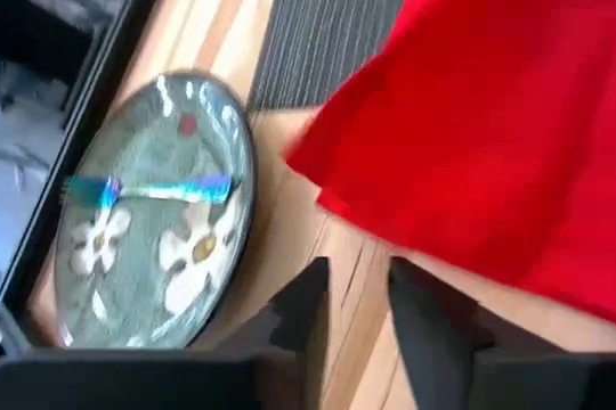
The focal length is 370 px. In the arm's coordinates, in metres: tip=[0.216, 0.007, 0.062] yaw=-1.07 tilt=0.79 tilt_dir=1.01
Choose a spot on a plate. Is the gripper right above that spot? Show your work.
Plate: at (157, 216)
Where the gripper would land: (415, 291)
Gap right in the image ≈ -0.181 m
Gap up in the image ≈ 0.061 m
Image right, in the arm's axes = (cos(yaw), sin(yaw)) = (cos(-1.07), sin(-1.07)) = (0.480, -0.877)
Image up, in the arm's axes = (-sin(yaw), cos(yaw)) = (0.877, 0.480)
Move = gap right * image right + gap up * image up = -0.181 * (0.480, -0.877) + 0.061 * (0.877, 0.480) = (-0.033, 0.188) m
Goal = tip + move = (0.216, 0.007) + (-0.033, 0.188) = (0.183, 0.195) m
Distance to move = sqrt((-0.033)^2 + 0.188^2) = 0.191 m
Lined up (within 0.02 m)? 0.191 >= 0.02, so no
